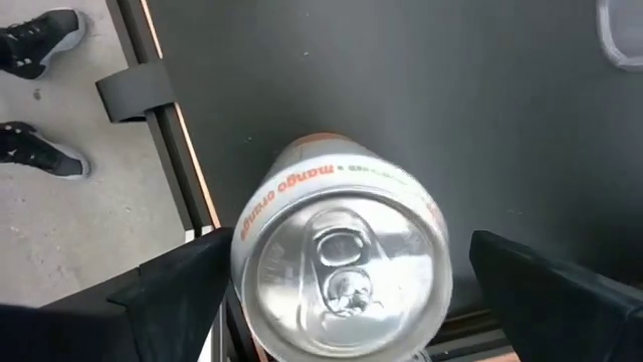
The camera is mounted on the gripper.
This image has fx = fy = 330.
From the lens, the upright orange can at (340, 263) is about 3 inches away.
